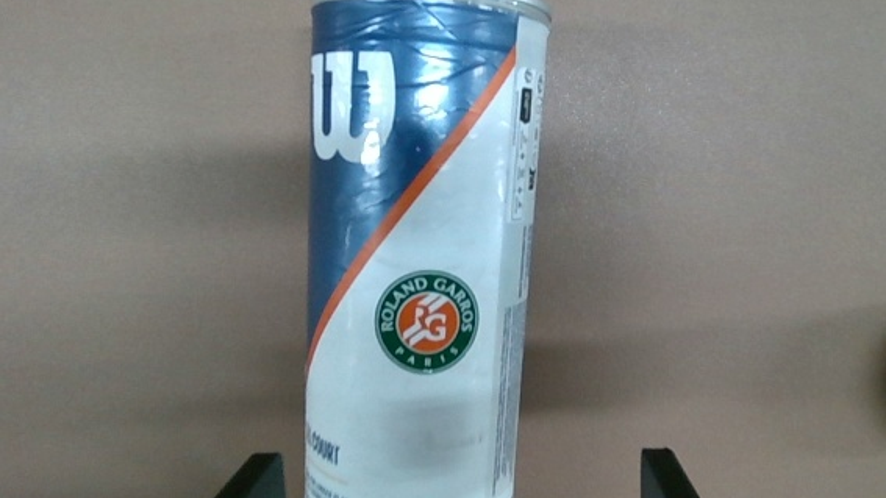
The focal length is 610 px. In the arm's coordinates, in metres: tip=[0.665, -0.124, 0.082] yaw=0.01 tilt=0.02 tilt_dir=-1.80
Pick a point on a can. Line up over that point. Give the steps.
Can: pixel (422, 303)
Going straight down, the gripper lands at: (467, 430)
Gap right in the picture ~ -0.012 m
Gap up in the picture ~ 0.040 m
Picture right, in the arm's axes = (cos(yaw), sin(yaw)) = (cos(0.01), sin(0.01)) = (1.000, 0.010)
Picture up, in the arm's axes = (-sin(yaw), cos(yaw)) = (-0.010, 1.000)
Move = gap right * picture right + gap up * picture up = -0.012 * (1.000, 0.010) + 0.040 * (-0.010, 1.000) = (-0.012, 0.040) m
Goal = tip + move = (0.665, -0.124) + (-0.012, 0.040) = (0.653, -0.084) m
Length of the move = sqrt((-0.012)**2 + 0.040**2) = 0.042 m
Already lined up (within 0.02 m)? 0.042 >= 0.02, so no
